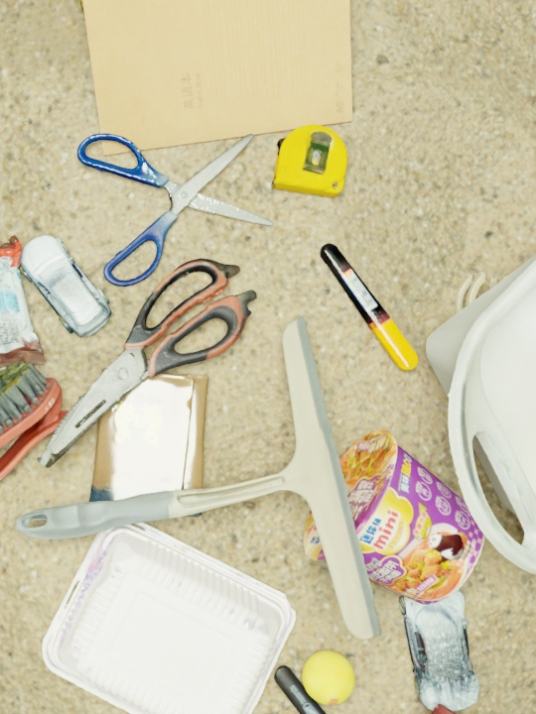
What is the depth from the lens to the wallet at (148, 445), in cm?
72.5
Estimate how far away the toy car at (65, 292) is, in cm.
73.3
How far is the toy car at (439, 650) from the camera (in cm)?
71.5
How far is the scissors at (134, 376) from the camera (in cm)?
70.9
